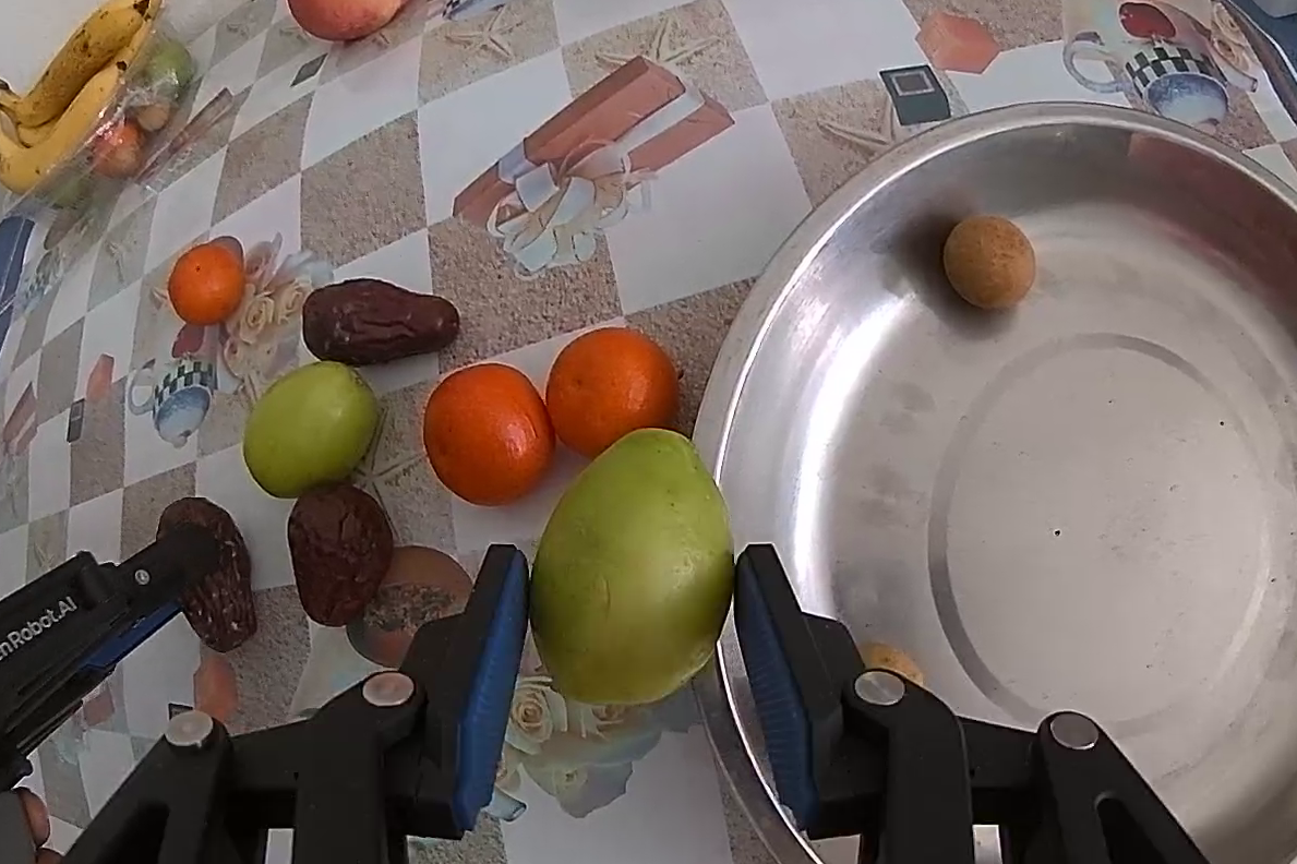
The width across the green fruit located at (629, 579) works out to 0.035 m.
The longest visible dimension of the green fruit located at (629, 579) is 0.050 m.
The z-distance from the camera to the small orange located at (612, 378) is 0.168 m.
